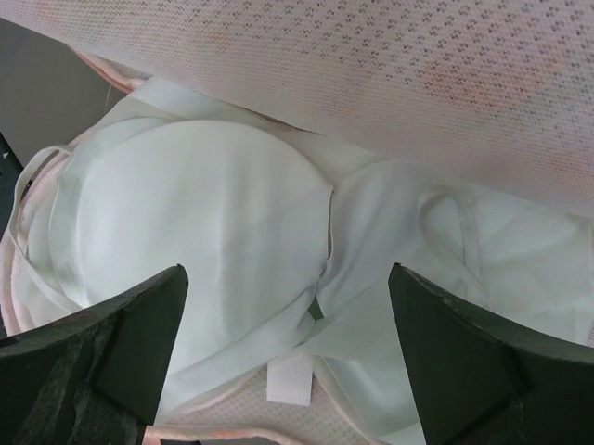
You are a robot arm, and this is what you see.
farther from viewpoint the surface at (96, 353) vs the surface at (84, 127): The surface at (84, 127)
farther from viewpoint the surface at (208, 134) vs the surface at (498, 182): The surface at (208, 134)
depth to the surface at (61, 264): 18cm
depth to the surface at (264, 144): 16cm
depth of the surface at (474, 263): 16cm
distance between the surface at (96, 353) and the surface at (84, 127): 18cm
